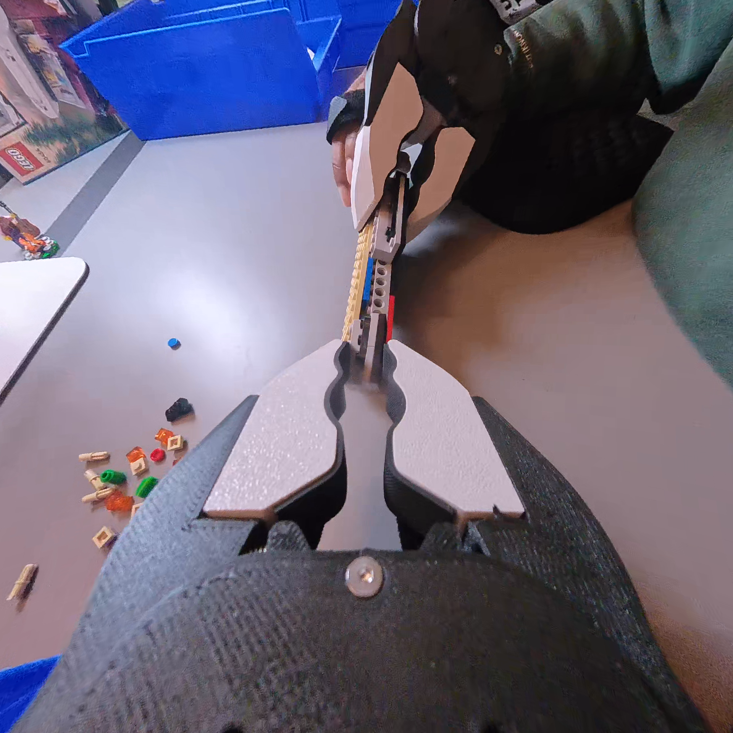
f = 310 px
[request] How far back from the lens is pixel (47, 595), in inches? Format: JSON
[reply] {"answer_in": 6.4}
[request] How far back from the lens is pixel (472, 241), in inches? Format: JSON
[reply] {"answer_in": 10.1}
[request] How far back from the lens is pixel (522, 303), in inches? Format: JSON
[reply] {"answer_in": 8.6}
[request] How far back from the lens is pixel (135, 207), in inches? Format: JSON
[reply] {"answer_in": 13.9}
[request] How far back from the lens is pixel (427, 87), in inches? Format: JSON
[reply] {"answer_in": 7.7}
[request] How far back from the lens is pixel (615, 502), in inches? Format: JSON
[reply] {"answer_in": 6.0}
